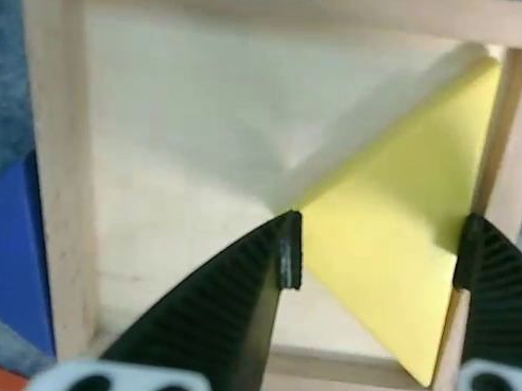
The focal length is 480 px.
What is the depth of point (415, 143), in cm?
11.2
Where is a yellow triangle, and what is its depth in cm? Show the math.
Location: (383, 221)
Edges: (314, 190), (461, 223)
Size in the image = sqrt((461 - 314)^2 + (223 - 190)^2) = 151 px
Actual size: about 3.7 cm
Distance from the camera = focal length * actual size / size in the image = 480 * 3.7 / 151 = 11.8 cm
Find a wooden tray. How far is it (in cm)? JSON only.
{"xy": [203, 87], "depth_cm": 11.7}
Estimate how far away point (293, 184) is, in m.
0.13
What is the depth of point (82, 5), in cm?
11.0
